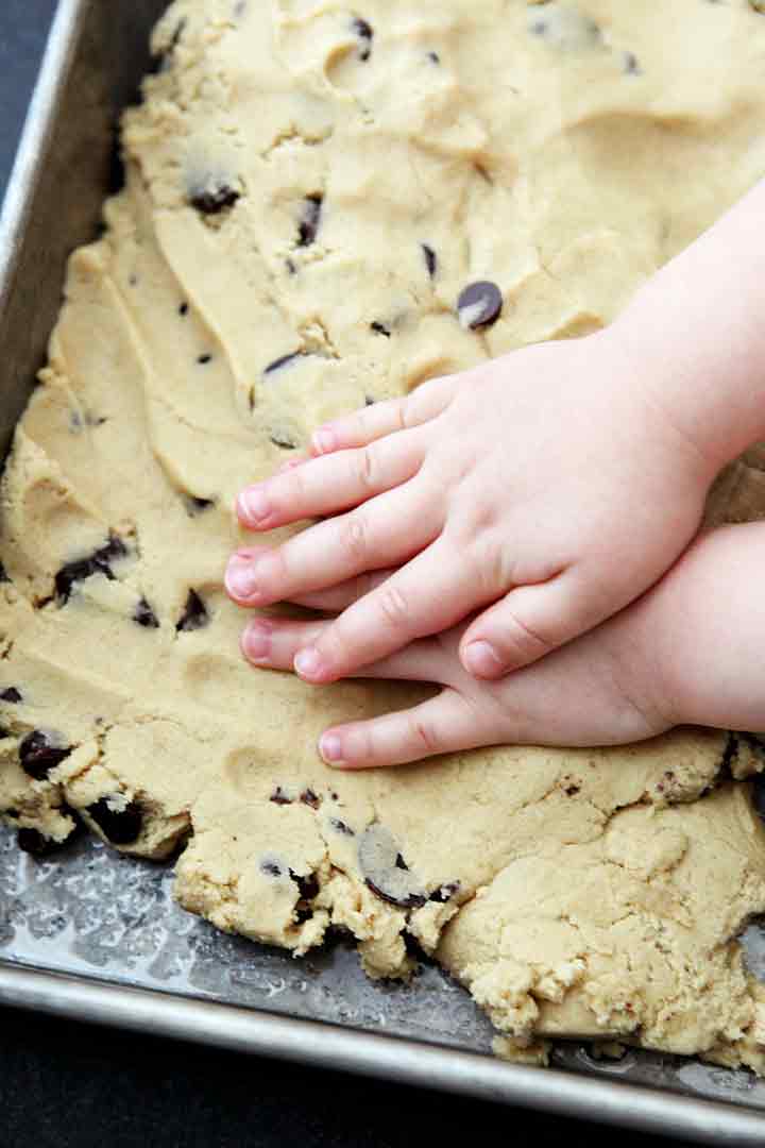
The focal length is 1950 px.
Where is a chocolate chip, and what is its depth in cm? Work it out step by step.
Location: (388, 870)
Endpoints: (364, 829), (412, 908)
Size in the image = √((412 − 364)² + (908 − 829)²) = 92 px
True size ≈ 1.8 cm
Depth = focal length × true size / size in the image = 1950 × 1.8 / 92 = 38.2 cm
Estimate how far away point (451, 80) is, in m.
0.408
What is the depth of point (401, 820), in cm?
38.6
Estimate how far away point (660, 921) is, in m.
0.375
